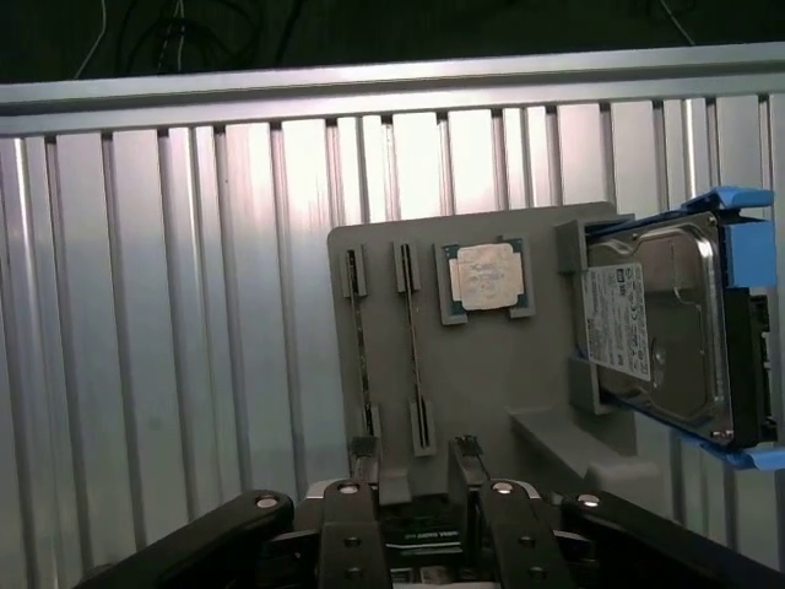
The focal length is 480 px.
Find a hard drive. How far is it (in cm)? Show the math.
Location: (677, 355)
Edges: (663, 217), (682, 428)
Span in pixels = sqrt((682 - 663)**2 + (428 - 217)**2) = 212 px
Real span ~ 10.1 cm
Depth = focal length * real span / span in pixels = 480 * 10.1 / 212 = 22.9 cm
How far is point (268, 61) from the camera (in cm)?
113.6
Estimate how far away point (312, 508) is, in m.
0.103
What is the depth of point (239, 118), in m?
0.343
